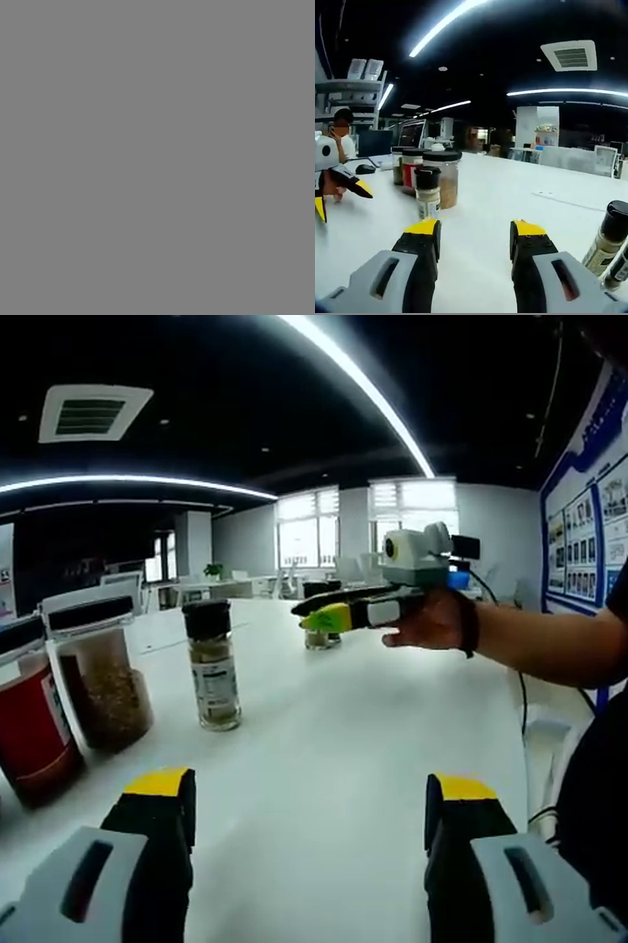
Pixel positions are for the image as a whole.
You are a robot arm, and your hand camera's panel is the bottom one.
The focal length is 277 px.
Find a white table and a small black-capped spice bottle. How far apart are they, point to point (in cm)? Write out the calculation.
White table: pixel (335, 747), depth ~ 20.0 cm
Small black-capped spice bottle: pixel (212, 666), depth ~ 20.7 cm
Offset in the image plane ~ 11.3 cm
Depth offset = 20.7 - 20.0 = 0.7 cm
Distance = sqrt(offset in the image plane**2 + depth offset**2) = sqrt(11.3**2 + 0.7**2) = 11.3 cm
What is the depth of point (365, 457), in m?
3.346
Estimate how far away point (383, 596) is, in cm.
27.0
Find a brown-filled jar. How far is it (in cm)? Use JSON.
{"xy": [100, 672], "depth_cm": 17.3}
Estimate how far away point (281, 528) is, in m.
5.479
